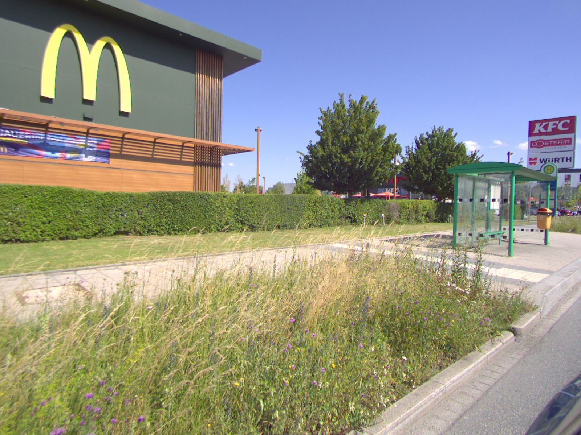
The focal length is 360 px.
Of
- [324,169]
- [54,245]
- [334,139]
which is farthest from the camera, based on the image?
[334,139]

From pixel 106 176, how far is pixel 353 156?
11.2 meters

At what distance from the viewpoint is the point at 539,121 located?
3132 inches

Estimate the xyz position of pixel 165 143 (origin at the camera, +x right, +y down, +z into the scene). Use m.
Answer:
(-6.12, -3.52, 17.43)

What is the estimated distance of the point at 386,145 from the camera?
57.0 ft

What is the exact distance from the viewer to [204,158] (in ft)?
61.6

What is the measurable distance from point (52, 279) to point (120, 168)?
11612 mm

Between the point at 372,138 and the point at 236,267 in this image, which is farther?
the point at 372,138

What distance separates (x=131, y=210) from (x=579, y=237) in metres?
18.1

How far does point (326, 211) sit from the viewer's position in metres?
16.5

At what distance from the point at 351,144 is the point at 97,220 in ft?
43.7

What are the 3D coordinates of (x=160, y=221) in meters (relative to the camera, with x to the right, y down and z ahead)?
(-4.09, 0.13, 11.23)

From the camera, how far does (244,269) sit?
22.5 ft

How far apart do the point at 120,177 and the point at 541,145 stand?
294 ft

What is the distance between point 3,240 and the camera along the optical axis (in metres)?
8.79

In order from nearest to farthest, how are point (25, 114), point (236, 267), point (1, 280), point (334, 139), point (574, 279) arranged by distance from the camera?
point (1, 280), point (236, 267), point (574, 279), point (25, 114), point (334, 139)

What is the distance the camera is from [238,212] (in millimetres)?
13117

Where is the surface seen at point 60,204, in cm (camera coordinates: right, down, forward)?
(-603, -32, 929)

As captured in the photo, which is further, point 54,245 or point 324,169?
point 324,169

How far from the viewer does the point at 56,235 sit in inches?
370

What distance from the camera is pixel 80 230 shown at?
9.72 m

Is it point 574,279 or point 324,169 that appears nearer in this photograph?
point 574,279

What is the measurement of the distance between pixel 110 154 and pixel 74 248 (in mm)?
8585
